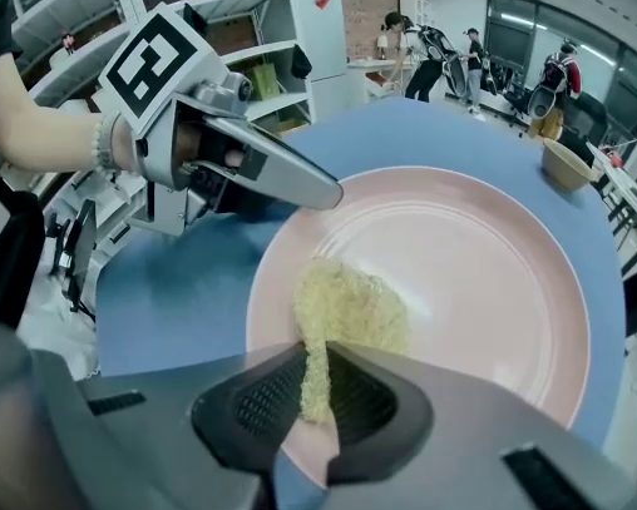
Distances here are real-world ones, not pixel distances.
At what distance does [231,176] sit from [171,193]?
0.056 metres

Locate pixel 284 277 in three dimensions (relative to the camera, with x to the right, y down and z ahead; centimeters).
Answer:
(-2.5, 1.6, 13.5)

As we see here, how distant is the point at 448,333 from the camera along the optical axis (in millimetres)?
115

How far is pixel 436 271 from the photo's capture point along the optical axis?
0.140 m

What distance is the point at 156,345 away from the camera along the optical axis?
0.452 ft

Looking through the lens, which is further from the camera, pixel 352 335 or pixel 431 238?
pixel 431 238

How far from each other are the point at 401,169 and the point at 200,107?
16.7 cm

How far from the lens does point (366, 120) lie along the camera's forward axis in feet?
1.062

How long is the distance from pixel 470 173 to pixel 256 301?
0.307 metres

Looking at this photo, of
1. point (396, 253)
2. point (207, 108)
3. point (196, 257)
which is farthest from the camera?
point (196, 257)

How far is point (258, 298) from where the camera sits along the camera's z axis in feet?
0.384

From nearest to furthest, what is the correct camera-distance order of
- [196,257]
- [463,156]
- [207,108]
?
[207,108], [196,257], [463,156]

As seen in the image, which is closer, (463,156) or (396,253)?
(396,253)

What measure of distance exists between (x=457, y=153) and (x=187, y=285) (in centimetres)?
41.0

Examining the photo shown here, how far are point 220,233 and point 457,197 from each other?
0.254 metres

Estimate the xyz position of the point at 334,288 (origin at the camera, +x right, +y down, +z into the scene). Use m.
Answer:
(0.010, 0.021, 0.117)

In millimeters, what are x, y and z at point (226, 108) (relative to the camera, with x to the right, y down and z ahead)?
(-70, -110, 112)

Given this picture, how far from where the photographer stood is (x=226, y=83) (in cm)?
10.6

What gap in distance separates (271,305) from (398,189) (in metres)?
0.152

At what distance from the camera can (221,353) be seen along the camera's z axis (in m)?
0.132

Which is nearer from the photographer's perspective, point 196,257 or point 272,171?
point 272,171

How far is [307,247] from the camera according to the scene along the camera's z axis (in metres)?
0.152

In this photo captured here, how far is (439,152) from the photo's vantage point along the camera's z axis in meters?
0.243
